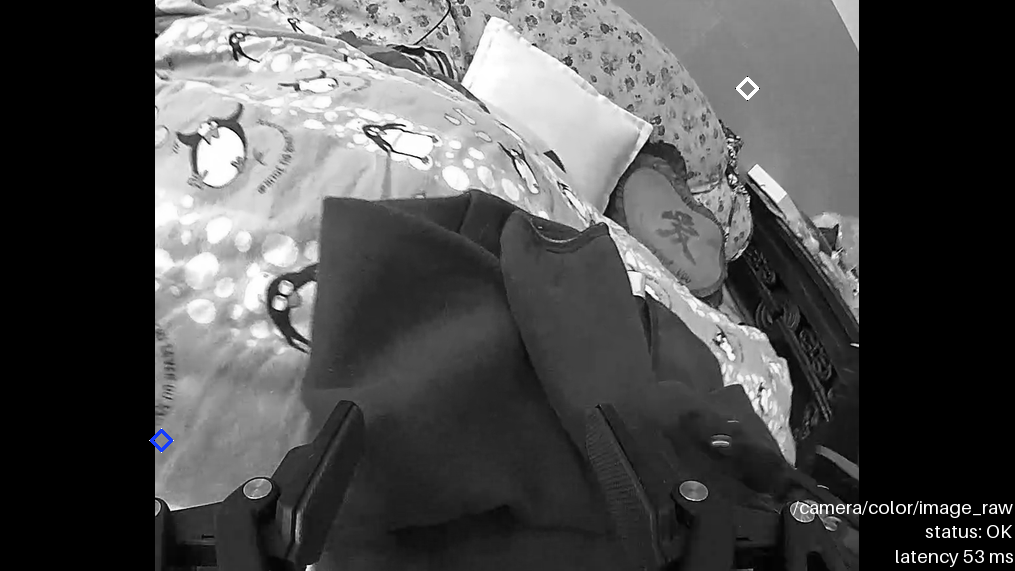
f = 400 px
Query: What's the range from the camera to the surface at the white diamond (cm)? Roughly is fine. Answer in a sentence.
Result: It's about 111 centimetres away.
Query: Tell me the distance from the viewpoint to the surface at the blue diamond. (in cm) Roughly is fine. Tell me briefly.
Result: Depth: 9 centimetres.
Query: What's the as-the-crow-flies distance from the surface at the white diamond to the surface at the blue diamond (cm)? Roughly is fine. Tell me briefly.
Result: Estimated: 159 centimetres.
